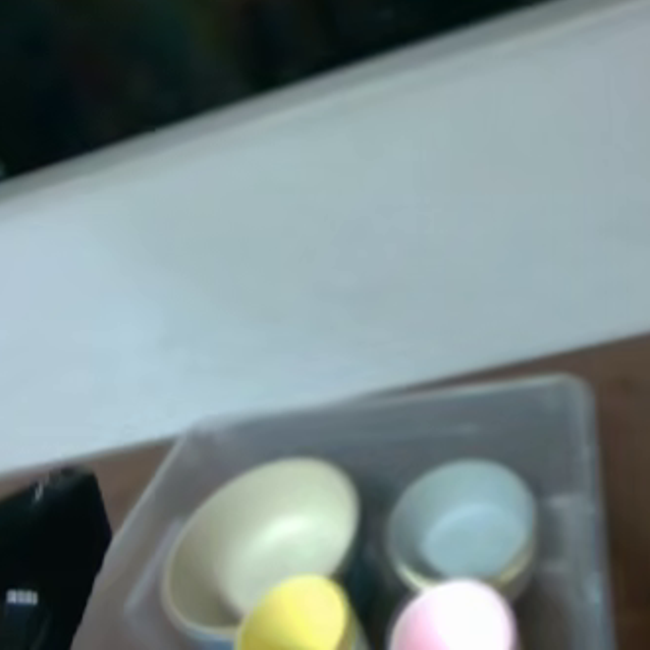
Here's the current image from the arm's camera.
Left or right of the gripper: the pink bowl @ (456,619)? Answer in JSON.

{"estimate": "right"}

How far does the hand need to go straight ahead to be even with the pink bowl @ (456,619), in inches? No need to be exact. Answer in JSON.

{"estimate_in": 8}

